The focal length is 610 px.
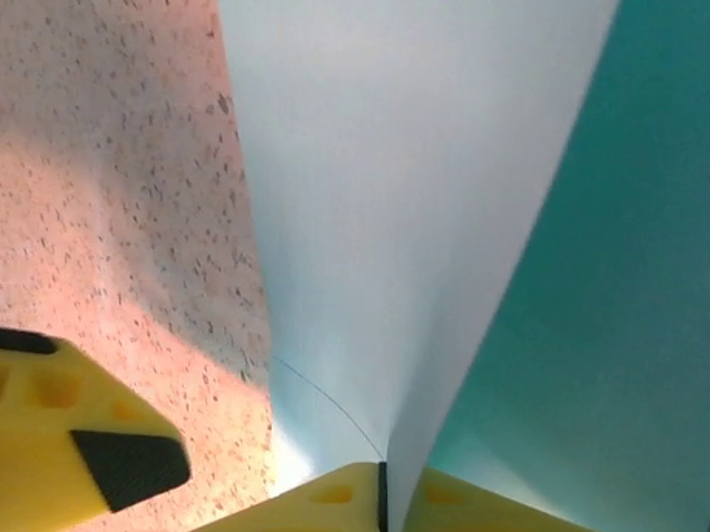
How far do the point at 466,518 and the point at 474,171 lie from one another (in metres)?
0.052

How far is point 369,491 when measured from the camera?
3.09 inches

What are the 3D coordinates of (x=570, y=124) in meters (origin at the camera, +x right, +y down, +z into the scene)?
(0.030, -0.020, 0.082)

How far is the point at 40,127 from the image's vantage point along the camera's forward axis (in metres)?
0.234

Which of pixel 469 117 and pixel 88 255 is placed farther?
pixel 88 255

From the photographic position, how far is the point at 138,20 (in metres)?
0.164

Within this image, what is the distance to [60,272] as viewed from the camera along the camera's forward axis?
249 mm

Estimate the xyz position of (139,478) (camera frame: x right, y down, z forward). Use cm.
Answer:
(-4.6, 4.6, 13.2)

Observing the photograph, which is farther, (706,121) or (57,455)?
(57,455)

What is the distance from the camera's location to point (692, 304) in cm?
7.5

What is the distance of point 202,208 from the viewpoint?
15.8cm

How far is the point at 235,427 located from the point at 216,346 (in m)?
0.024

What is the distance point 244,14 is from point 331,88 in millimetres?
31

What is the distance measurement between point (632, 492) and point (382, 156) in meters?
0.069

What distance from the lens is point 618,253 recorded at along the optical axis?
0.266 ft

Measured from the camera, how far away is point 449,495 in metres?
0.077
